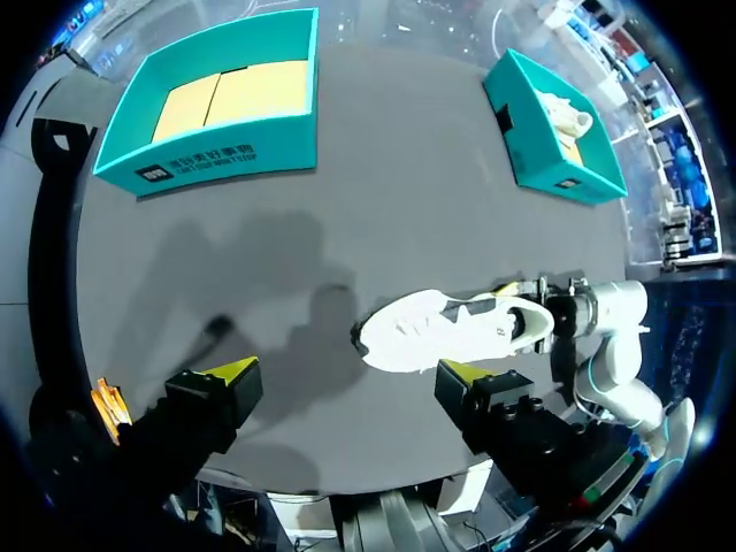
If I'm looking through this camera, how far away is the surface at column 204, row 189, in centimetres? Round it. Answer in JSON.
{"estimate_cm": 33}
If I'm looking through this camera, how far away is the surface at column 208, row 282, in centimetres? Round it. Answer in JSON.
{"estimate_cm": 33}
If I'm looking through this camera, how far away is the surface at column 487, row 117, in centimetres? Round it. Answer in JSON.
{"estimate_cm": 40}
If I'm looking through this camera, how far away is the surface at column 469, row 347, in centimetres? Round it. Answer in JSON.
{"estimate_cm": 28}
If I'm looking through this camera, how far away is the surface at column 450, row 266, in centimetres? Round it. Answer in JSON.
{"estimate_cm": 38}
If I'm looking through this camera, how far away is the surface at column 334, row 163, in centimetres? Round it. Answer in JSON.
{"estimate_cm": 36}
